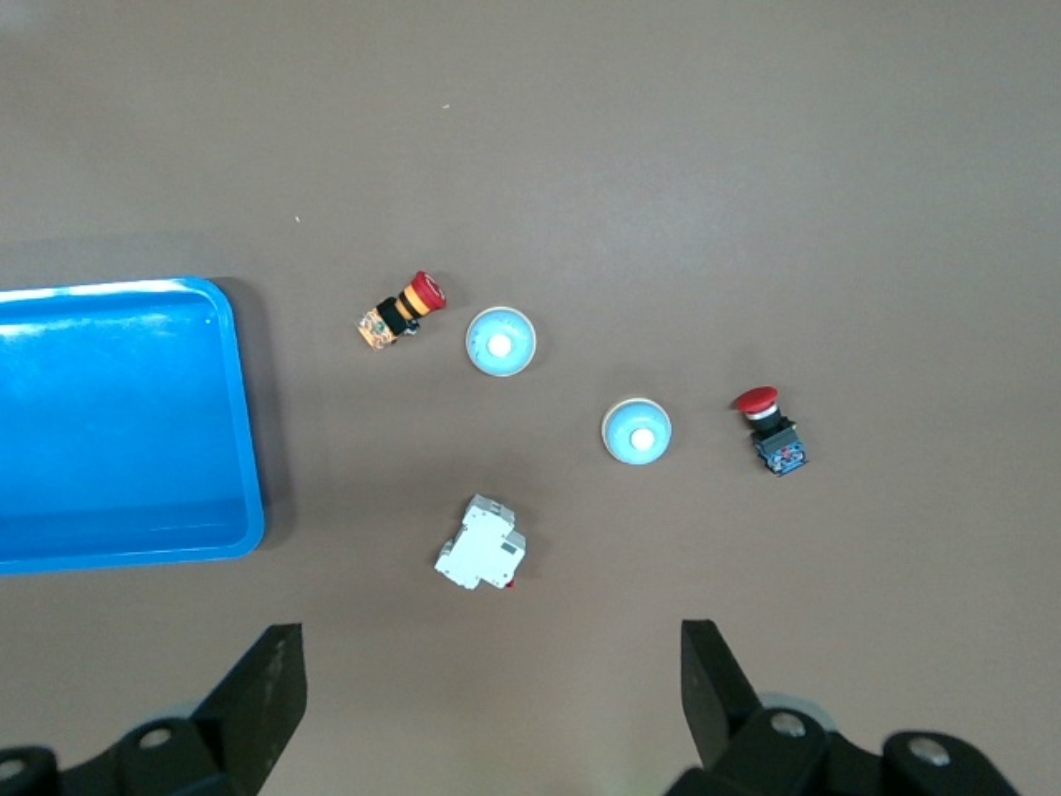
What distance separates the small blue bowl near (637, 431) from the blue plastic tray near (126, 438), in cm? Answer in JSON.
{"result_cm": 48.8}
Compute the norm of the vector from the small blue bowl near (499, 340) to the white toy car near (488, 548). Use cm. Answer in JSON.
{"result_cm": 19.4}
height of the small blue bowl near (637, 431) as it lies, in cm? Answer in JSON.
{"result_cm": 3.6}
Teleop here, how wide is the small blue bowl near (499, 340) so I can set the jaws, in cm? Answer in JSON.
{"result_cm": 6.2}
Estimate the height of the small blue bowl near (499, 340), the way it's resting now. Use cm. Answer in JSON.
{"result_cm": 3.2}
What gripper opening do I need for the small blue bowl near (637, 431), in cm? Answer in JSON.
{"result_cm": 6.2}
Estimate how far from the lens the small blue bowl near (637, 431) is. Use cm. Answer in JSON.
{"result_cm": 58.1}
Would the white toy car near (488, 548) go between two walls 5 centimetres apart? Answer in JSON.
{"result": false}
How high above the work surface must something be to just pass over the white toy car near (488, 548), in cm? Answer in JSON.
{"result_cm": 3.4}
